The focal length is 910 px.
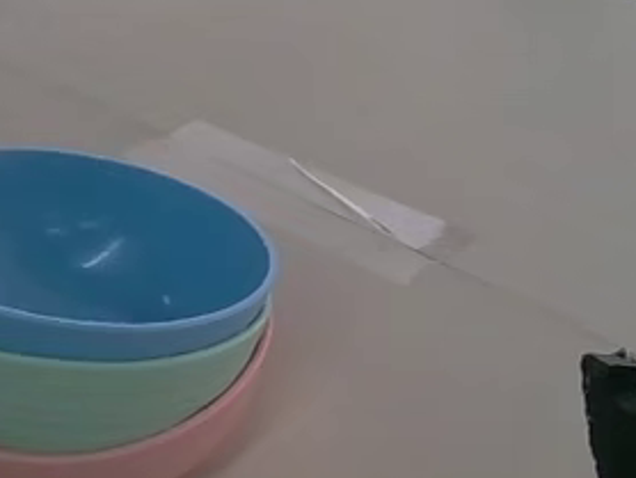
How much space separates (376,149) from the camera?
510mm

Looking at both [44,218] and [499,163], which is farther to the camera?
[499,163]

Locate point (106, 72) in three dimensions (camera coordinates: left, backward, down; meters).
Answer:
(0.135, -0.568, -0.106)

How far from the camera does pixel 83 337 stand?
0.792 feet

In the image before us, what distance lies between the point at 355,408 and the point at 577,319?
0.12 m

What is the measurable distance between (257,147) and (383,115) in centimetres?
8.4

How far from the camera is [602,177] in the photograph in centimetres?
50.6

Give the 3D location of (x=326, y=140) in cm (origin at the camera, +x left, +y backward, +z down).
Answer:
(-0.3, -51.4, -5.5)

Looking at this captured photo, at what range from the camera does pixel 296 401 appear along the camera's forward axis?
0.35 metres

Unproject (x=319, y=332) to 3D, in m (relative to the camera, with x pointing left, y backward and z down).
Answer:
(0.000, -0.386, 0.040)

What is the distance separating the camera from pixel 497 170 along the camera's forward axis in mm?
501

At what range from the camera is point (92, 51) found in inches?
23.18

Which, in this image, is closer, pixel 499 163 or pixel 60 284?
pixel 60 284

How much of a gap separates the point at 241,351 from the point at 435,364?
12.4 cm

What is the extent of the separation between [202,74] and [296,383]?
275mm

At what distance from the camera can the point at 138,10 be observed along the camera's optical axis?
25.58 inches

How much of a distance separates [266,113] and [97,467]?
1.015 ft

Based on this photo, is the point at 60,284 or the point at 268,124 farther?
the point at 268,124

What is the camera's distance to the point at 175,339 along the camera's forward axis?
25.3cm

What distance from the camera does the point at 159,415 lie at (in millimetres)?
263

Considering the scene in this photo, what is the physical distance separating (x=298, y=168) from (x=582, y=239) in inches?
5.75
